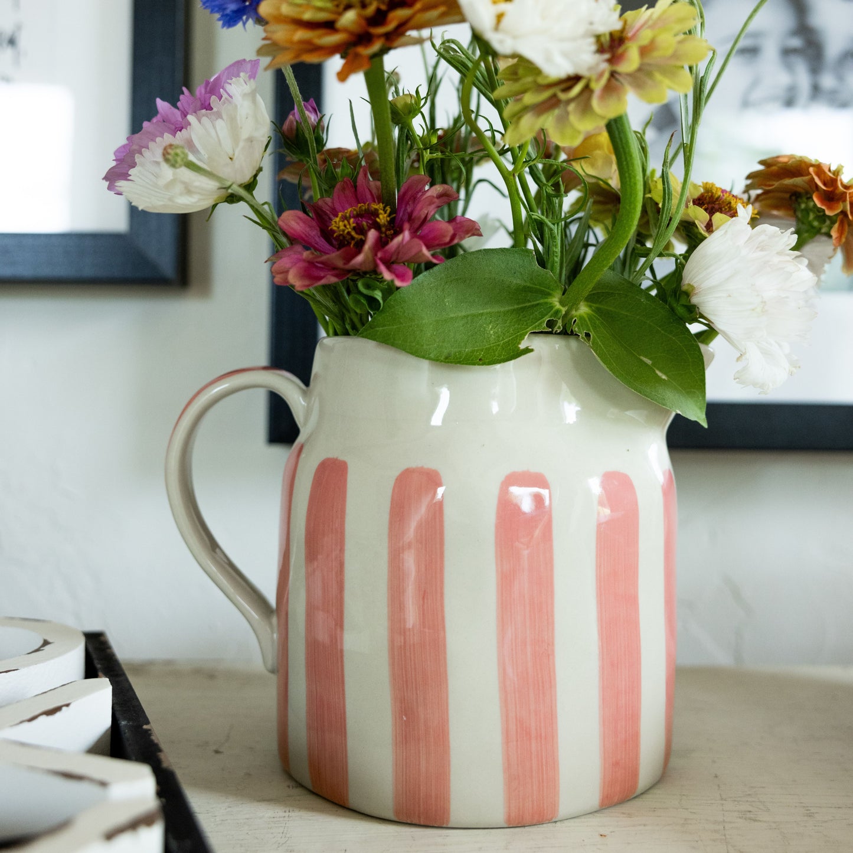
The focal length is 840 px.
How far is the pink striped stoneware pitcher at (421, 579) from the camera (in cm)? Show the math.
Edge pixels: (172, 516), (674, 516)
Actual size: about 19.9 cm
Size in the image = 674 - 172 = 502 px
Depth = focal length * actual size / size in the image = 840 * 19.9 / 502 = 33.3 cm
